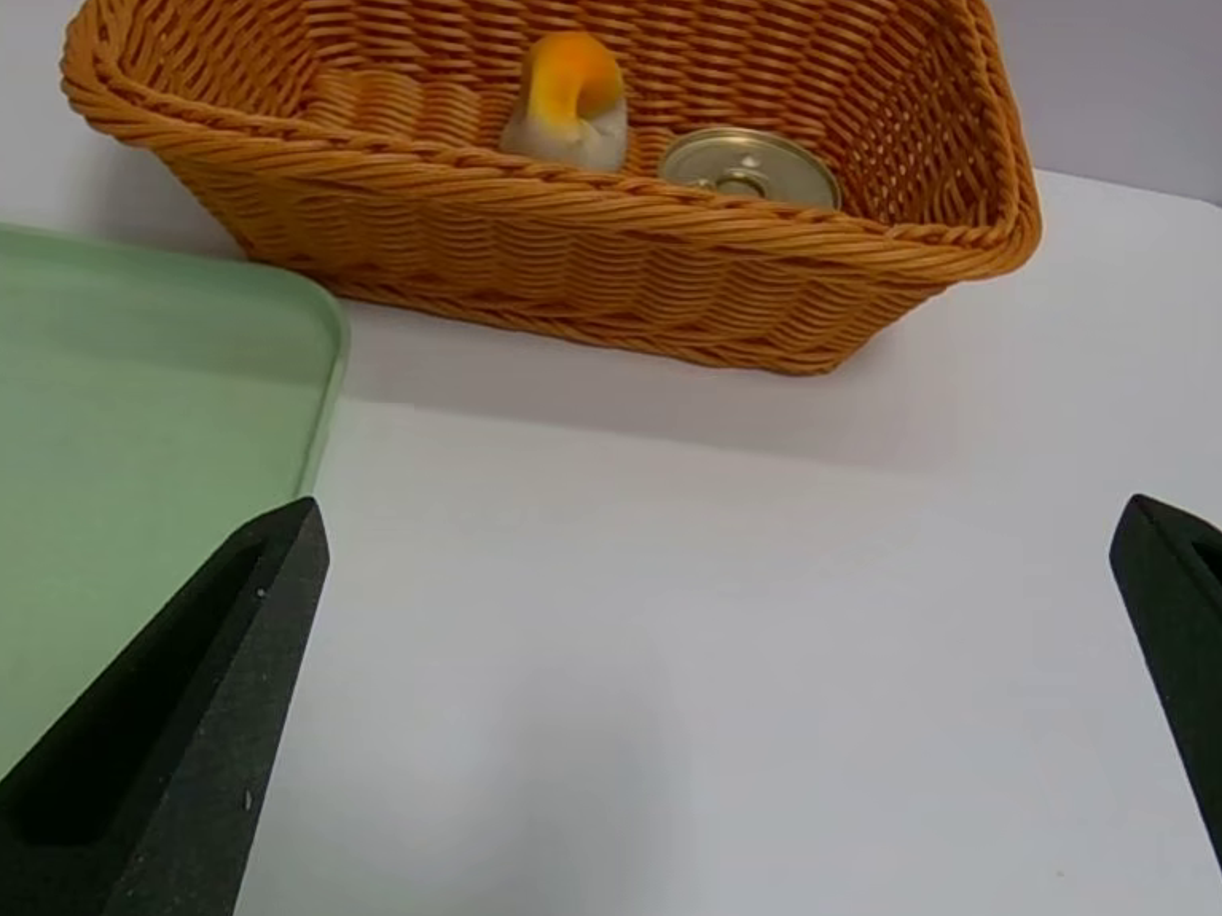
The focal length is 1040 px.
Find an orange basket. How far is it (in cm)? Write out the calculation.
Position in the image: (587, 249)
Edges: (184, 185), (1036, 185)
Size in pixels = 1036 − 184 = 852 px
Real size ≈ 26.8 cm
Distance from the camera = focal length × real size ÷ size in pixels = 1040 × 26.8 ÷ 852 = 32.7 cm
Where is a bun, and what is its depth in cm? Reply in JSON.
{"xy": [572, 97], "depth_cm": 37.7}
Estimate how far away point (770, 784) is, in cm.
29.4
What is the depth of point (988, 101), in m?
0.36
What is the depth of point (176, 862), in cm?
8.1
